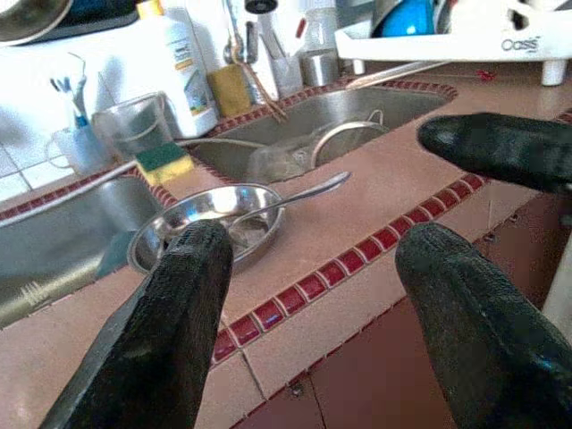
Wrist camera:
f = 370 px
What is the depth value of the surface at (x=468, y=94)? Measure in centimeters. ~54.3 centimeters
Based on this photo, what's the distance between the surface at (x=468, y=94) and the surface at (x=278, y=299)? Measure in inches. ~18.2 inches
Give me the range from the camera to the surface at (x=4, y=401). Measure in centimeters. ~24.4 centimeters
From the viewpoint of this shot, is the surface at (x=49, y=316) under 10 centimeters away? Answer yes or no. no
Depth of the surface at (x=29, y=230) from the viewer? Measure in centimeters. ~57.3 centimeters
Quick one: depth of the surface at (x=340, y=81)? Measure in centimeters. ~80.8 centimeters
